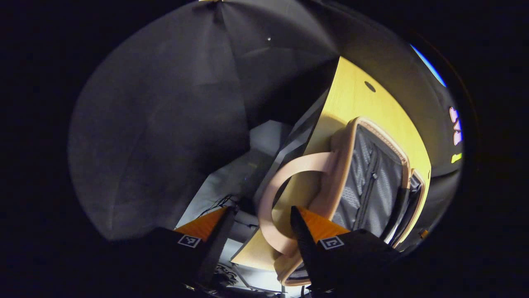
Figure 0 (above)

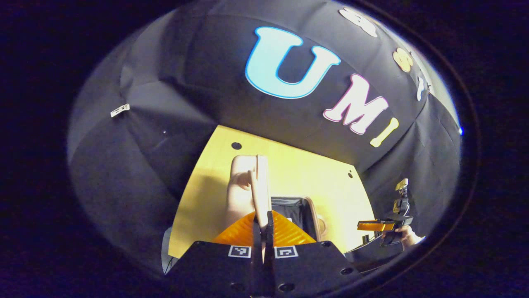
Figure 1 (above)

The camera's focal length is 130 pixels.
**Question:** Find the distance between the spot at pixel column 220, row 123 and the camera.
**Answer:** 25.8 in

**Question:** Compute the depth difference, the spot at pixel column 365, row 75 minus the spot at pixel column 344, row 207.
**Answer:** -10.5 in

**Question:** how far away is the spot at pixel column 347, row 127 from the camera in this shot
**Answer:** 24.4 in

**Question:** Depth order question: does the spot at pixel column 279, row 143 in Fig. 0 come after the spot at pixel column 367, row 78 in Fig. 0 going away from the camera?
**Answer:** Yes

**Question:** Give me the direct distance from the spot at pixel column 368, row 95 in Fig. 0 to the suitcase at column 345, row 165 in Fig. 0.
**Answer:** 14.5 in

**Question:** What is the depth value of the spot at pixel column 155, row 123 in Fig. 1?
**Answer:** 17.9 in

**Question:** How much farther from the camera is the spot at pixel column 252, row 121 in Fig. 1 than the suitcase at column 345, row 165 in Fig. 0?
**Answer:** 19.3 in

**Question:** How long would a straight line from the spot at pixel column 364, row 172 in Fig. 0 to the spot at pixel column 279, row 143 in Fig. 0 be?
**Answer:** 36.6 in

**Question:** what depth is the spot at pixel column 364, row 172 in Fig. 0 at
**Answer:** 6.4 in

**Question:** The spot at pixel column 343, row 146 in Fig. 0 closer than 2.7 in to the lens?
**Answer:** No

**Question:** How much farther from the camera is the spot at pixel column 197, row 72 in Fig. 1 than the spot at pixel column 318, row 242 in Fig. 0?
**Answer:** 12.1 in

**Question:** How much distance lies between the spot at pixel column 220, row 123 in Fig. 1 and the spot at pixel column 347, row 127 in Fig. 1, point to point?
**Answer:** 26.8 in

